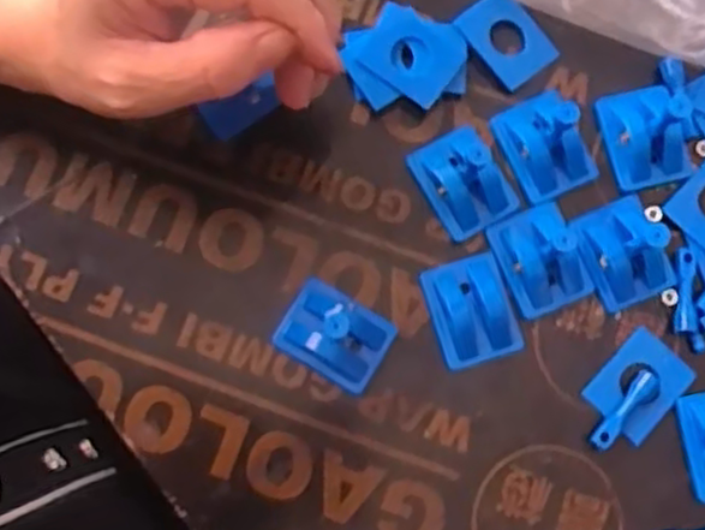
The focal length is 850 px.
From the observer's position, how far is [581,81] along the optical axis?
38.4 centimetres

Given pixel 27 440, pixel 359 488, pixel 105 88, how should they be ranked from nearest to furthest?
pixel 105 88
pixel 27 440
pixel 359 488

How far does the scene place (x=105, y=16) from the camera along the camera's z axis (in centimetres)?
27.5

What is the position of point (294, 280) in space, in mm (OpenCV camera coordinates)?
(-25, 7, 368)

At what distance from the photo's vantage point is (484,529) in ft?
1.151

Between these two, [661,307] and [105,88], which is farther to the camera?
[661,307]

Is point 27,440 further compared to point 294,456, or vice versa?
point 294,456

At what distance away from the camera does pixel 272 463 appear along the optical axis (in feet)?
1.160

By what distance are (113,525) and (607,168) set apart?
0.858ft

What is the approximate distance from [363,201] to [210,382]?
10.2cm

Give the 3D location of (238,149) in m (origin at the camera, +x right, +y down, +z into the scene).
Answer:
(-0.051, -0.051, 0.379)

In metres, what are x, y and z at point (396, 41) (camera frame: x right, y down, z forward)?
(0.020, -0.100, 0.381)

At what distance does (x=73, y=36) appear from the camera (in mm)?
284

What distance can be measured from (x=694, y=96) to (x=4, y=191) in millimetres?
309

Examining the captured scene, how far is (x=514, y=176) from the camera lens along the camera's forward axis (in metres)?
0.382

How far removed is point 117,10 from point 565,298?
21.4 centimetres

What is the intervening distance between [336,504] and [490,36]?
8.53 inches

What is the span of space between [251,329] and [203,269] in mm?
34

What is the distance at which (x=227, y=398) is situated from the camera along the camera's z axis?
358 millimetres

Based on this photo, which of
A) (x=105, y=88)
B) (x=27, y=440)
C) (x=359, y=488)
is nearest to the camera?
(x=105, y=88)

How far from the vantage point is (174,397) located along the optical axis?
0.357m

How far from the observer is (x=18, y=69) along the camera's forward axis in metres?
0.314
